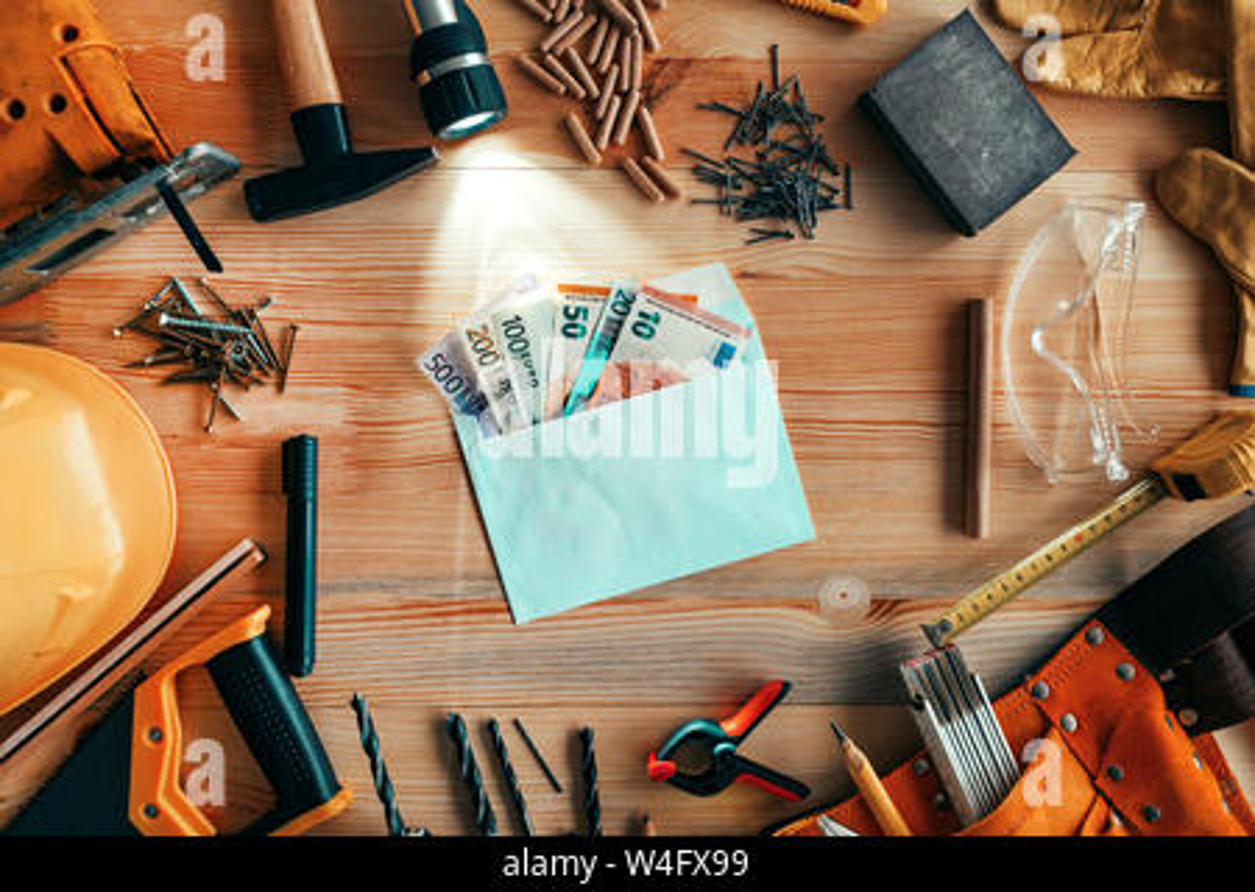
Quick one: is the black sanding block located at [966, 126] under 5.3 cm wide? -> No.
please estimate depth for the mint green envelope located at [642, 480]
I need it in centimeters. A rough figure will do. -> About 59 cm.
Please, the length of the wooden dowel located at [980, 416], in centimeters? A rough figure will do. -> About 12 cm.
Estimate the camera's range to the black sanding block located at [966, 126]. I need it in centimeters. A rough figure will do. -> About 58 cm.
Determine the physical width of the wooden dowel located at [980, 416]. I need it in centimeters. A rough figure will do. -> About 1 cm.
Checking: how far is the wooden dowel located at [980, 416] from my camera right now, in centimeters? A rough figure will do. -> About 59 cm.
